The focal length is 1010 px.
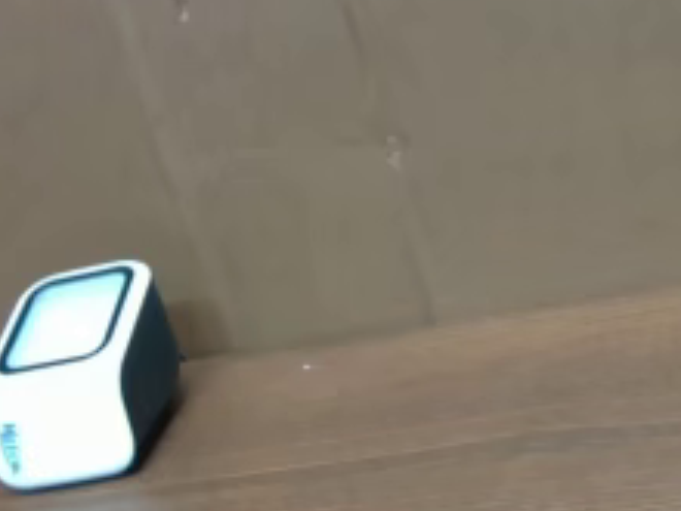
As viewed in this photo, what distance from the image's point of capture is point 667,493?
0.41 metres

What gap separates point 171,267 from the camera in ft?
2.29

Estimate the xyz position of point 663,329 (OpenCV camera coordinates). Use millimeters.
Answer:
(184, 42, 550)

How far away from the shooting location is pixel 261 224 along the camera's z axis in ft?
2.19

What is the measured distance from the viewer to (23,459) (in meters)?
0.58

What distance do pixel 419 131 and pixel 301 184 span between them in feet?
0.28

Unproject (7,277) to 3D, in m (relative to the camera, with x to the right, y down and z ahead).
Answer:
(-0.230, 0.017, 0.744)

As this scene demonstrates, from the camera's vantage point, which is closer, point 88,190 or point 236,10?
point 236,10

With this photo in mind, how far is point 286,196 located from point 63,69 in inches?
6.27

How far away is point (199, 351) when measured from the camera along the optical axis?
720 millimetres

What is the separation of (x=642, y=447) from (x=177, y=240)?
1.176 feet

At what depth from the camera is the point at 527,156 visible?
0.60 meters

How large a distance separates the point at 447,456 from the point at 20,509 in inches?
9.77

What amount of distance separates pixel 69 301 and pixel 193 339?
0.11 m

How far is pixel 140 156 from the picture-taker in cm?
67.6

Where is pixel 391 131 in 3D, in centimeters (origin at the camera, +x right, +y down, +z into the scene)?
(3.3, -7.4, 61.9)

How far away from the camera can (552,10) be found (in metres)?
0.57

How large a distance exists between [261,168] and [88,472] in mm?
213

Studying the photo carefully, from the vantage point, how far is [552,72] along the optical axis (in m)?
0.58
